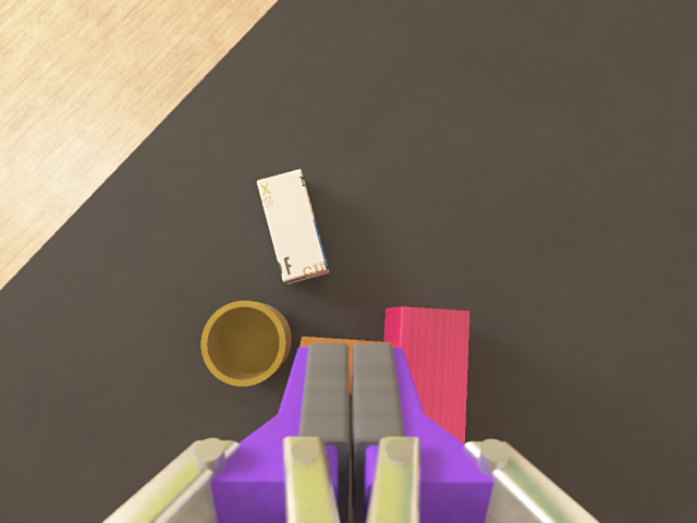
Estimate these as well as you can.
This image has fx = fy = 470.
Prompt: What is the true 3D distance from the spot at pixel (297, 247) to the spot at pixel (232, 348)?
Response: about 6.4 centimeters

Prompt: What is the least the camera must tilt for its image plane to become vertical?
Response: about 84 degrees

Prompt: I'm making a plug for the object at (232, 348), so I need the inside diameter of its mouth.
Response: about 3.4 centimeters

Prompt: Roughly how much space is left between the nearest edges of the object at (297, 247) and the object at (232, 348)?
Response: about 1.4 centimeters

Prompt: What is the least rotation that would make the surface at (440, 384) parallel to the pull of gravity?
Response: about 90 degrees

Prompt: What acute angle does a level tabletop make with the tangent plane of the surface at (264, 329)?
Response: about 0 degrees

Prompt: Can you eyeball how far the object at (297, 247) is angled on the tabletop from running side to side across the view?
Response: about 74 degrees

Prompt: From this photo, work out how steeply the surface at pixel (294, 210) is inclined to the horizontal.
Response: about 0 degrees

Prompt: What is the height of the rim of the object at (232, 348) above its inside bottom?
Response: about 2.4 centimeters

